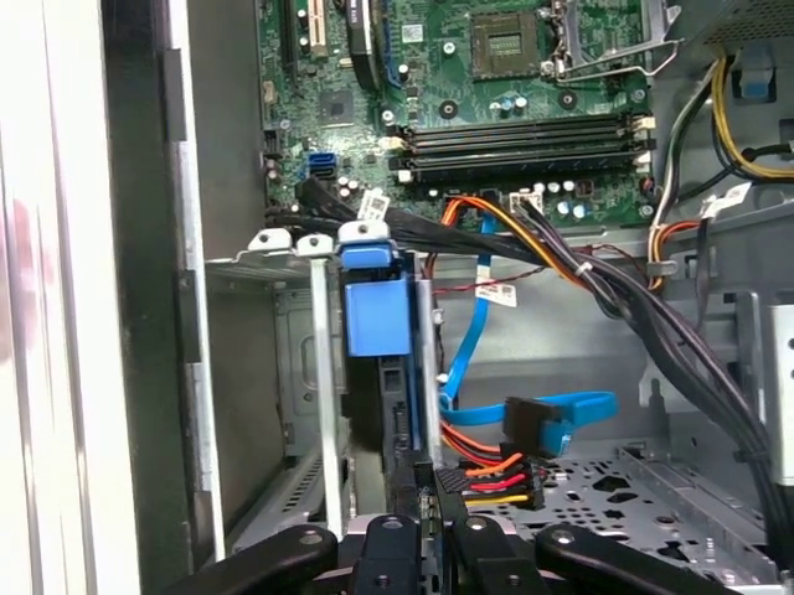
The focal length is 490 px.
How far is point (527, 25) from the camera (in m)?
0.309
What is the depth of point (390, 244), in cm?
17.7
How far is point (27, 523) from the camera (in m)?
0.353
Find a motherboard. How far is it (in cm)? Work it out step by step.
Pixel: (419, 102)
Endpoints: (263, 114), (648, 114)
Apparent size = 648 - 263 = 385 px
Actual size: about 23.9 cm
Distance = focal length * actual size / apparent size = 490 * 23.9 / 385 = 30.4 cm
